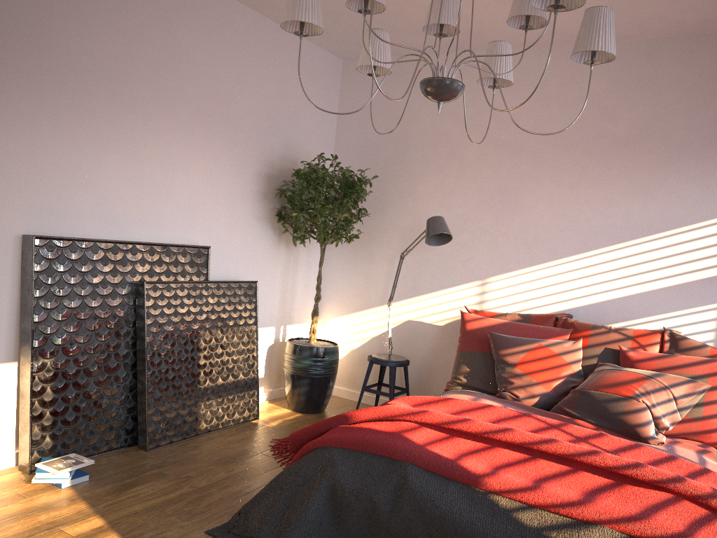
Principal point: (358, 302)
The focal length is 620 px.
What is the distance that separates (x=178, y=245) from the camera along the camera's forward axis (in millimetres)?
3958

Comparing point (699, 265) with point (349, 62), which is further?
point (349, 62)

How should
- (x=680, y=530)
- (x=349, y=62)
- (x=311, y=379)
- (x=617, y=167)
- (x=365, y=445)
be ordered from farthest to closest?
1. (x=349, y=62)
2. (x=311, y=379)
3. (x=617, y=167)
4. (x=365, y=445)
5. (x=680, y=530)

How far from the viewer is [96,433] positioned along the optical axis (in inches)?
140

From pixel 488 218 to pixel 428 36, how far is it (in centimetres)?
140

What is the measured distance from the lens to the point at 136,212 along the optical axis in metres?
3.76

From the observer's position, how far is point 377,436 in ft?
9.18

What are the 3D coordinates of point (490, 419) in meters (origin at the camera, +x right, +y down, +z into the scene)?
(0.64, 0.56, 2.99)

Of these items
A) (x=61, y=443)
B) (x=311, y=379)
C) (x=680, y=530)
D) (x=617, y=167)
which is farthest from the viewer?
(x=311, y=379)

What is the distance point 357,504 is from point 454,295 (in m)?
2.56

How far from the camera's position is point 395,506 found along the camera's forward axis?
8.37ft

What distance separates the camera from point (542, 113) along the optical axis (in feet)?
14.8

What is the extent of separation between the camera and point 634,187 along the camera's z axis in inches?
165

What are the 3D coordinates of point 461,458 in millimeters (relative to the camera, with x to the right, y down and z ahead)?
(438, 659, 2632)

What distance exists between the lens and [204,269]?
419 cm

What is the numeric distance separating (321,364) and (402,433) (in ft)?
6.59

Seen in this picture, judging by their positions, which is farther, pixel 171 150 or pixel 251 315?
pixel 251 315

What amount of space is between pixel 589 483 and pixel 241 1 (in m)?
3.70

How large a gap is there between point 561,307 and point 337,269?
1956 mm

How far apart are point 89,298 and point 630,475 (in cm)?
285

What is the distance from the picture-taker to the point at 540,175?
178 inches

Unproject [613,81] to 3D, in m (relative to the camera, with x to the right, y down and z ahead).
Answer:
(1.74, -1.52, 4.24)

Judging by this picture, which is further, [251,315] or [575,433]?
[251,315]
